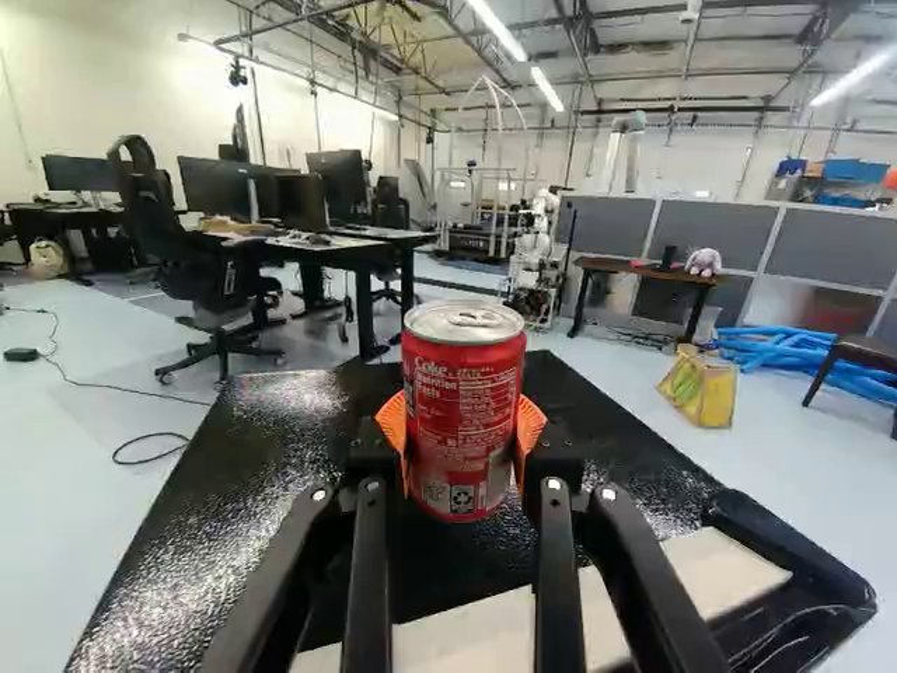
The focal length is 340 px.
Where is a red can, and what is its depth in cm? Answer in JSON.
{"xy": [463, 379], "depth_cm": 13.6}
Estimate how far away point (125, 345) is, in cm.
221.2
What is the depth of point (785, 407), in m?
2.066
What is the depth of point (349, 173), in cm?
225.7
